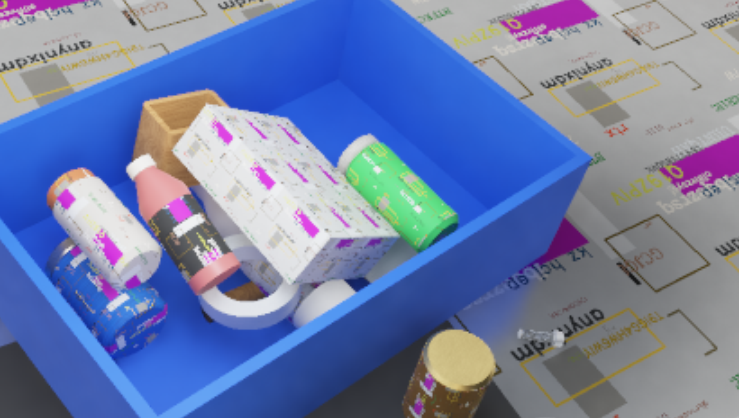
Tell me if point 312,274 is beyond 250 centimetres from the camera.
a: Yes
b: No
b
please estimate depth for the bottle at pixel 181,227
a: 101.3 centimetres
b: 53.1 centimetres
a
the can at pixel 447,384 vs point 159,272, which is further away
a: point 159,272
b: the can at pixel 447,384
a
